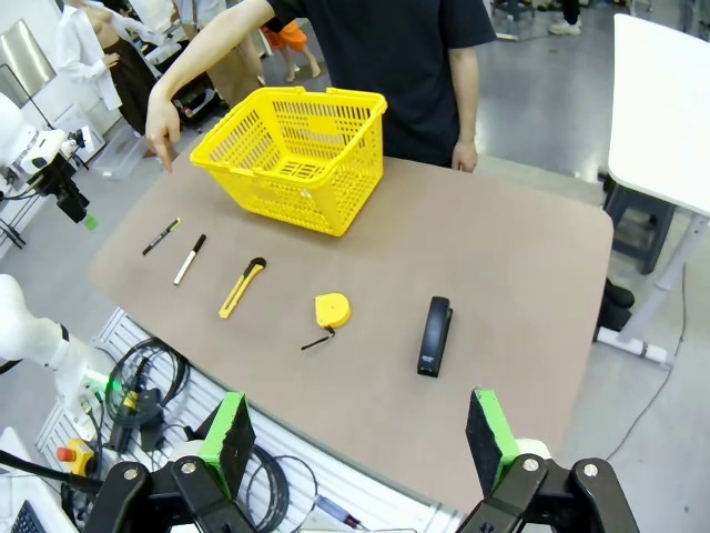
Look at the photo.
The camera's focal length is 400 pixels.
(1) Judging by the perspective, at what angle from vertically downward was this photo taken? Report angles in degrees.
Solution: 37 deg
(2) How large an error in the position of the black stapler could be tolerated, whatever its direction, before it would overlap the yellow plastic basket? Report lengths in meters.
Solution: 0.22 meters
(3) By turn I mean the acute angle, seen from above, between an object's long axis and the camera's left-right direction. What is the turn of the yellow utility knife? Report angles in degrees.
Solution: 59 deg
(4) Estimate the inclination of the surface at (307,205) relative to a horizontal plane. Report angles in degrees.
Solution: 81 deg
